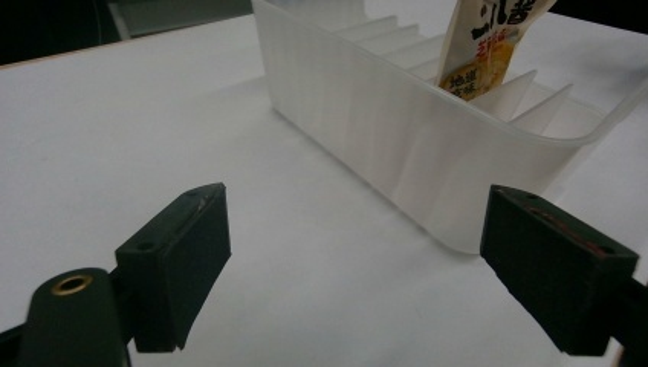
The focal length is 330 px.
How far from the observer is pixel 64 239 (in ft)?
0.618

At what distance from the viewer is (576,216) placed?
0.217 m

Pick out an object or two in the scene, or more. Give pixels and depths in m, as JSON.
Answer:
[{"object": "pouch", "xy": [489, 46], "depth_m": 0.191}]

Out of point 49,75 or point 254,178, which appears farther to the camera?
point 49,75

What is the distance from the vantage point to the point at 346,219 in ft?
0.678

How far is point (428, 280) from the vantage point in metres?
0.178

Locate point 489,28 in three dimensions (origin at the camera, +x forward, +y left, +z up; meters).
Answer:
(0.181, -0.092, 0.085)

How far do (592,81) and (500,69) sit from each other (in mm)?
243

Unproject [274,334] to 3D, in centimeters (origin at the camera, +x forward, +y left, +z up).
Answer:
(15.5, 2.3, -7.1)

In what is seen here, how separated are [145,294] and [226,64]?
0.333m

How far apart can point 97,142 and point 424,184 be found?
0.241 meters

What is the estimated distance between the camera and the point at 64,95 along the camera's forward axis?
29.9 centimetres

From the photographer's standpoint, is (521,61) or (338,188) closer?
(338,188)

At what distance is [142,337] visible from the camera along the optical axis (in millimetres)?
68

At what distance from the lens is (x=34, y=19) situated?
4.043ft

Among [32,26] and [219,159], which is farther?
[32,26]

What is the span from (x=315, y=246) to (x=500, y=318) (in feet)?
0.334

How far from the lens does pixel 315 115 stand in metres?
0.237
